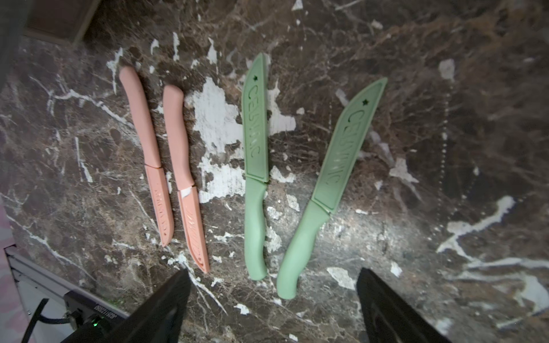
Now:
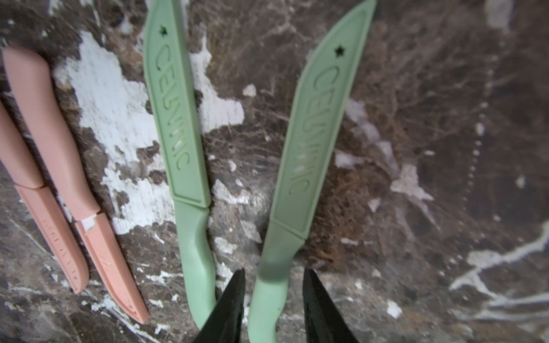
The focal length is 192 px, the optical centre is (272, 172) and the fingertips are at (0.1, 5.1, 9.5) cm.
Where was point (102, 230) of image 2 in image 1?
[193, 198]
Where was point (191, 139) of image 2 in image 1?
[263, 138]
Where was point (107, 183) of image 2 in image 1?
[201, 166]
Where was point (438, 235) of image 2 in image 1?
[424, 209]
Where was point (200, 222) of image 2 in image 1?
[261, 193]
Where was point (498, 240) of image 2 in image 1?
[467, 213]
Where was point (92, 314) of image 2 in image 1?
[166, 267]
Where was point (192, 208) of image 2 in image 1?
[257, 182]
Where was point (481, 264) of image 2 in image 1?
[458, 232]
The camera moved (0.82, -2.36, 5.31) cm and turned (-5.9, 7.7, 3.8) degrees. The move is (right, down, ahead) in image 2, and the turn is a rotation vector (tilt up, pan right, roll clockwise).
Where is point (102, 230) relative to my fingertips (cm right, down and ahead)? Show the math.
In image 1: (193, 198)
Lens distortion: small
Corrected for the turn = (193, 198) rotated by (5.9, -7.7, -3.8) degrees = (163, 185)
Shift in x = 163 - 102 = 61 px
Pixels from centre = 163 - 272 = -109 px
Depth = (focal length · move right - pixels from centre · move ahead) / shift = (192 · 0.82 - (-109) · 5.31) / 61 = (157.44 - (-578.79)) / 61 = 736.23 / 61 = 12.1 cm
Right of the camera ≈ -10.7 cm
Down from the camera ≈ 3.4 cm
Offset = (right, down, depth) - fingertips = (-10.7, 3.4, 12.1) - (0.1, 5.1, 9.5) = (-10.8, -1.7, 2.6) cm
Is that point where the fingertips would close? no
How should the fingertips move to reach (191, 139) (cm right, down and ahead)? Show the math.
In image 1: (263, 138)
Lens distortion: small
Corrected for the turn = (263, 138) rotated by (5.9, -7.7, -3.8) degrees = (233, 118)
Shift in x = 233 - 191 = 42 px
Pixels from centre = 233 - 272 = -39 px
Depth = (focal length · move right - pixels from centre · move ahead) / shift = (192 · 0.82 - (-39) · 5.31) / 42 = (157.44 - (-207.09)) / 42 = 364.53 / 42 = 8.7 cm
Right of the camera = (x - centre x) · depth / focal length = (191 - 272) · 8.7 / 192 = -3.7 cm
Down from the camera = (y - centre y) · depth / focal length = (139 - 172) · 8.7 / 192 = -1.5 cm
Offset = (right, down, depth) - fingertips = (-3.7, -1.5, 8.7) - (0.1, 5.1, 9.5) = (-3.8, -6.6, -0.8) cm
Is that point where the fingertips would close? no
